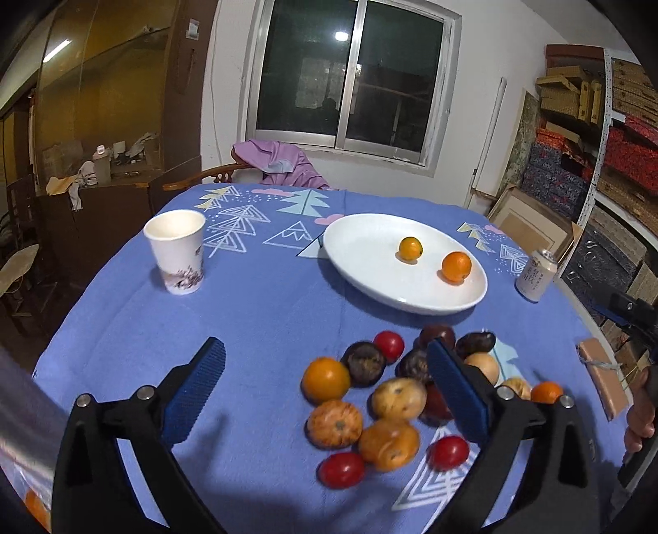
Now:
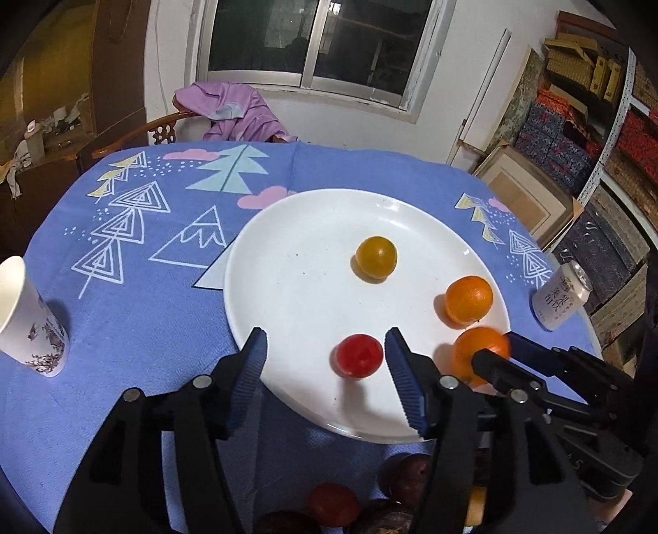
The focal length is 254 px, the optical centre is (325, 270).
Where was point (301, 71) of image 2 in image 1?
[335, 133]
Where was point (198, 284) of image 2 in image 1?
[299, 255]
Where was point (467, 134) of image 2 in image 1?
[478, 182]
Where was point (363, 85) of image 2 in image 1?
[387, 145]
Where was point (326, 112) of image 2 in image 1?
[357, 170]
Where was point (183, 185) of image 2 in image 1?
[274, 209]
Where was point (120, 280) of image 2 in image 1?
[243, 250]
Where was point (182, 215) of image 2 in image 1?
[279, 224]
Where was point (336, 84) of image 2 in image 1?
[364, 145]
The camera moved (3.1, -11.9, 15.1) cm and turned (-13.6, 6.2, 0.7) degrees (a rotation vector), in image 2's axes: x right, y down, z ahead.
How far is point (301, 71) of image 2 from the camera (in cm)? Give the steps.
Same point in image 1: (335, 133)
Lens distortion: too large to triangulate
Depth by eye ≈ 96.7 cm
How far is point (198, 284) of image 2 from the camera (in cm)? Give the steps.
Same point in image 1: (299, 255)
Lens distortion: too large to triangulate
Depth by eye ≈ 19.7 cm
